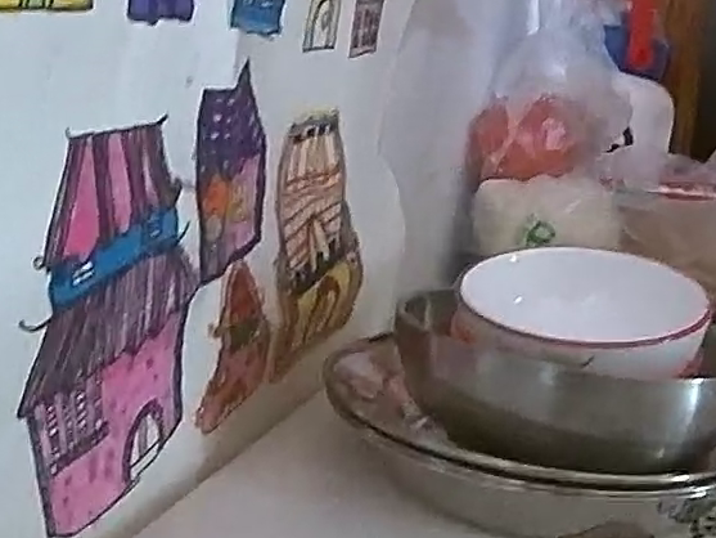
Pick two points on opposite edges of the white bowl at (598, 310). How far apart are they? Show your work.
Actual span ≈ 8.7 cm
Opposite edges: (460, 281), (705, 332)
Apparent span = √((705 − 460)² + (332 − 281)²) = 250 px
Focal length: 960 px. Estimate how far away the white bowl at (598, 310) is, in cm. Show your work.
Depth = focal length × actual span ÷ apparent span = 960 × 8.7 ÷ 250 = 33.4 cm
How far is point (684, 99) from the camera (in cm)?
74.7
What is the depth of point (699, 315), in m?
0.31
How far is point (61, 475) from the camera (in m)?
0.24
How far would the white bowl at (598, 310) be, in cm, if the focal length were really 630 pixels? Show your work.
Depth = focal length × actual span ÷ apparent span = 630 × 8.7 ÷ 250 = 21.9 cm
